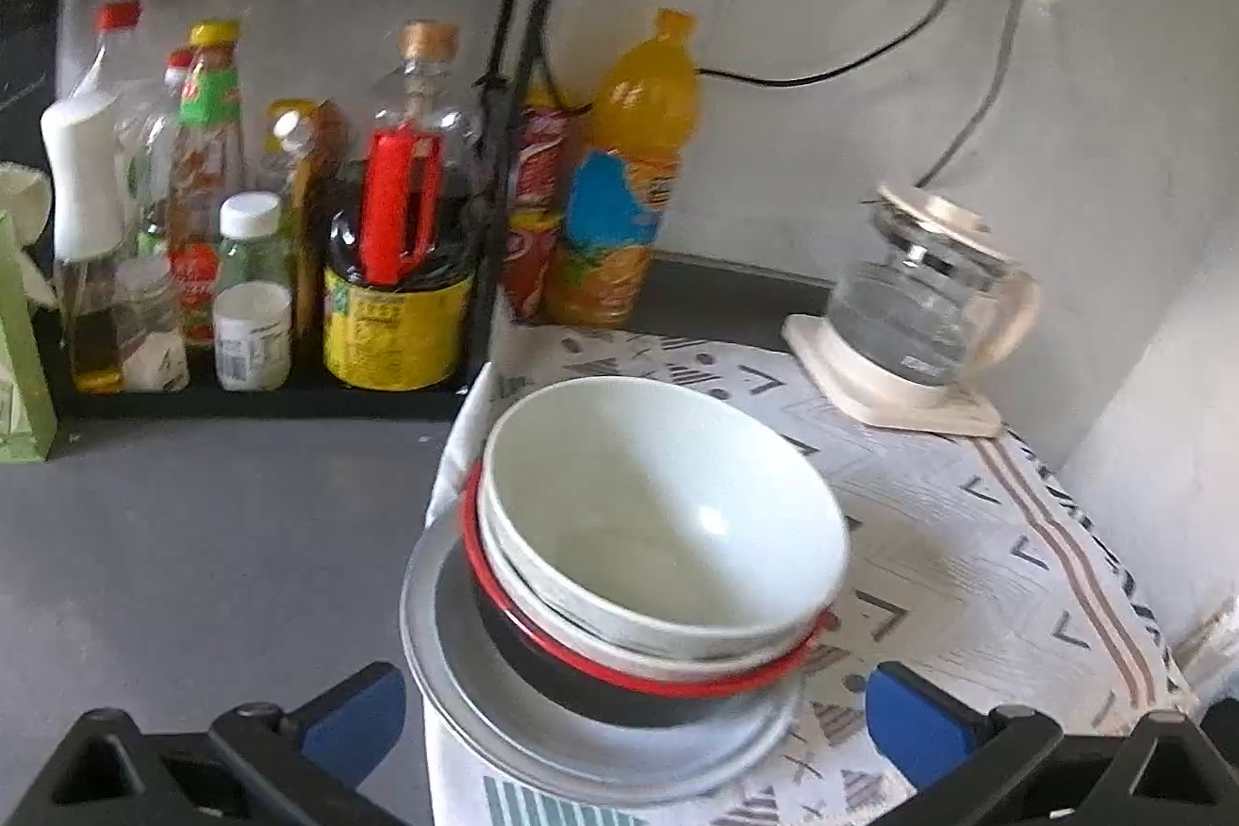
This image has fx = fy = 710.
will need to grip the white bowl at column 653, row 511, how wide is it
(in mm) 151
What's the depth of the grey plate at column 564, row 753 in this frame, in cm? 28.9
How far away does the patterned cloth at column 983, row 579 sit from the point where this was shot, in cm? 52.7
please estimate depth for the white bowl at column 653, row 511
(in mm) 359
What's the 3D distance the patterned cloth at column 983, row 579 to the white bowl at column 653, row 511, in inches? 12.9
